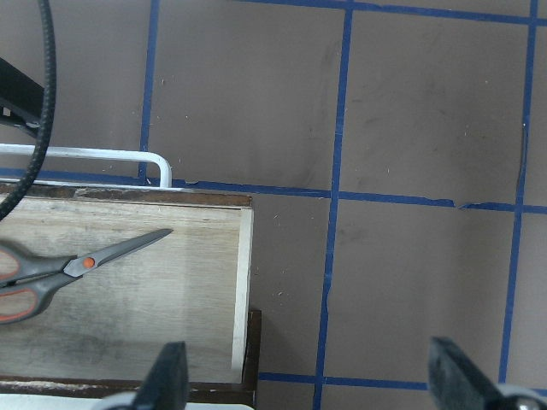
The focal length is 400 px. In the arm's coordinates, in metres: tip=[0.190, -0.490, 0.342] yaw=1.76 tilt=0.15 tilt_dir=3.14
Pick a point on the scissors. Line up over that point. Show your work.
Scissors: pixel (26, 299)
Spot straight below the gripper: (280, 262)
Gap right in the picture ≈ -0.239 m
Gap up in the picture ≈ -0.014 m
Picture right, in the arm's axes = (cos(yaw), sin(yaw)) = (cos(1.76), sin(1.76)) = (-0.188, 0.982)
Picture up, in the arm's axes = (-sin(yaw), cos(yaw)) = (-0.982, -0.188)
Move = gap right × picture right + gap up × picture up = -0.239 × (-0.188, 0.982) + (-0.014) × (-0.982, -0.188) = (0.059, -0.232) m
Goal = tip + move = (0.190, -0.490) + (0.059, -0.232) = (0.249, -0.722) m
Distance to move = √(0.059² + (-0.232)²) = 0.239 m
Lined up before moving (within 0.02 m)? 0.239 ≥ 0.02, so no
